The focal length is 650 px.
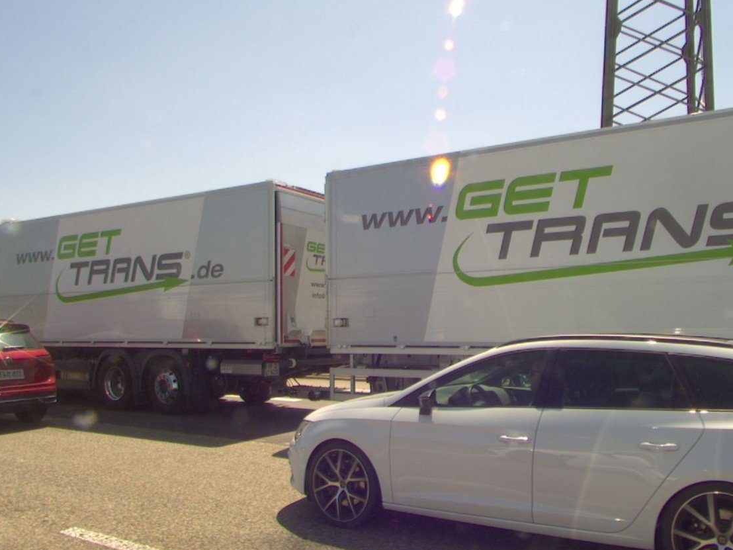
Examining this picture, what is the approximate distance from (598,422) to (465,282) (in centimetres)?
440

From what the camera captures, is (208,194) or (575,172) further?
(208,194)

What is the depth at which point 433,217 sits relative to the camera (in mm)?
8449

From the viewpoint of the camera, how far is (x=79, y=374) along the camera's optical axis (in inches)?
510

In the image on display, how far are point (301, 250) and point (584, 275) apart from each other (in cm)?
430

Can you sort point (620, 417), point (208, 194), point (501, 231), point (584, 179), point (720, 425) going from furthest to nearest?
point (208, 194) > point (501, 231) > point (584, 179) > point (620, 417) > point (720, 425)

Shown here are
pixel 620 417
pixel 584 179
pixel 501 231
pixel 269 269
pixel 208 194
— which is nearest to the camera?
pixel 620 417

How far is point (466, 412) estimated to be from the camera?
4349 millimetres

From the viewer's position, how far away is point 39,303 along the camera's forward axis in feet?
44.7

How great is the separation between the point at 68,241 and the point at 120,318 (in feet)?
6.96

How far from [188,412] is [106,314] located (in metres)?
2.42

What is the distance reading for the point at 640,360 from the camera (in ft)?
12.5

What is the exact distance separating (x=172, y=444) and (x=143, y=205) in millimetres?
4933

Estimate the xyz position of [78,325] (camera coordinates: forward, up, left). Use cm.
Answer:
(1285, -96, 550)

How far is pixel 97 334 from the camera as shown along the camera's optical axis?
12513 millimetres

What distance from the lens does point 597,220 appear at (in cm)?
724

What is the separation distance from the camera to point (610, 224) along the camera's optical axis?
23.7ft

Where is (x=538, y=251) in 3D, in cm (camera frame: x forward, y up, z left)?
(762, 27, -205)

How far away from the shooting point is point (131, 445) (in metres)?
8.44

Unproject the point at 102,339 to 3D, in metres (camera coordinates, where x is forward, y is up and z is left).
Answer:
(12.35, -1.16, 4.87)

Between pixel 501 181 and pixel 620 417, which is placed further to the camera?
pixel 501 181

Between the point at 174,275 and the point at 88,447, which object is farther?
the point at 174,275

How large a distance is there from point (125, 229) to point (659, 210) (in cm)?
917
